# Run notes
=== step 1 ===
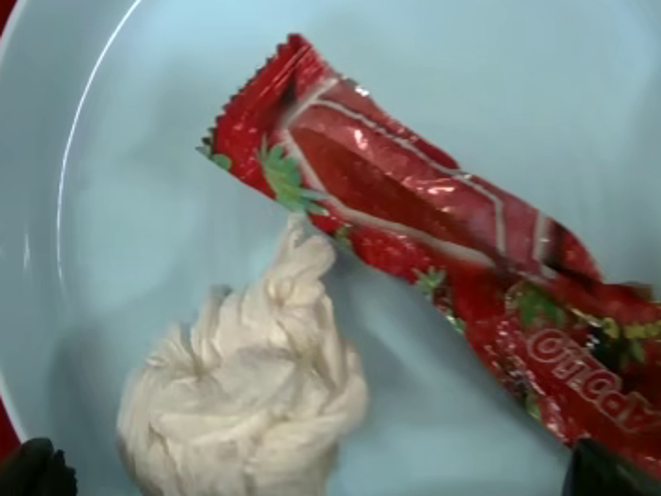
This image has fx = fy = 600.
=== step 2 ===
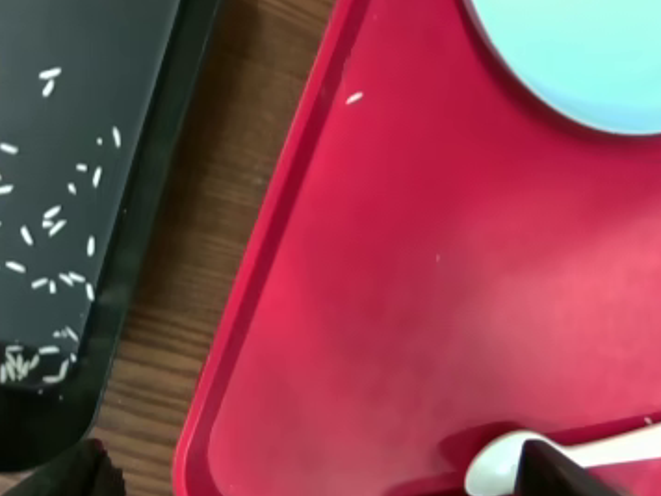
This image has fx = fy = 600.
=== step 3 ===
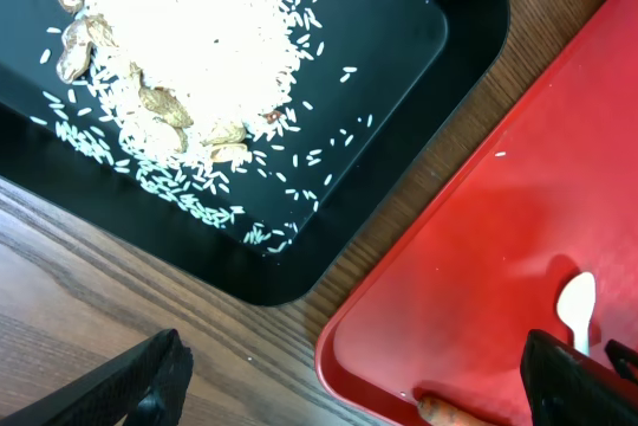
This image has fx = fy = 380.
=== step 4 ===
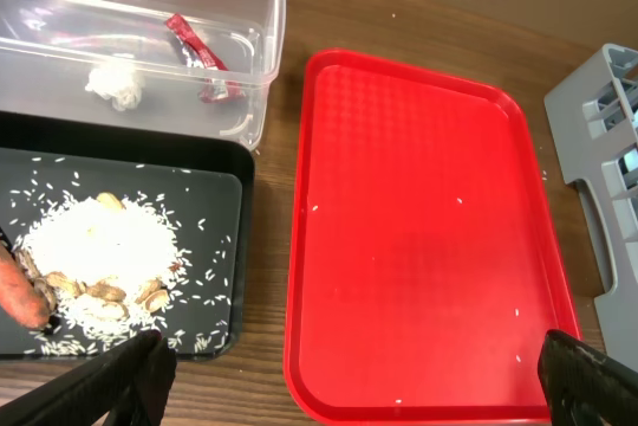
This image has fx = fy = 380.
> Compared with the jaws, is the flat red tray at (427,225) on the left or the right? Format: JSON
{"answer": "right"}
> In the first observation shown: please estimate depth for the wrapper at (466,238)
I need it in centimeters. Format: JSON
{"answer_cm": 11.5}
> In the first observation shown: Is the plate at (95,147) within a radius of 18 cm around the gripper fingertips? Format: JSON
{"answer": true}
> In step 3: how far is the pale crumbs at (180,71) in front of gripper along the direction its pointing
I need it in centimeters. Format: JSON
{"answer_cm": 11.0}
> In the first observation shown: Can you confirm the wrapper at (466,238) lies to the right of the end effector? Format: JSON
{"answer": true}
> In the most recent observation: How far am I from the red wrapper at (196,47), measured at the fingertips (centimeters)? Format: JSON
{"answer_cm": 39.6}
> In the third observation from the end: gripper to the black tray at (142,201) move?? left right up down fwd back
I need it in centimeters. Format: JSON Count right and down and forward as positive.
{"right_cm": -5.8, "down_cm": -0.1, "forward_cm": 11.6}
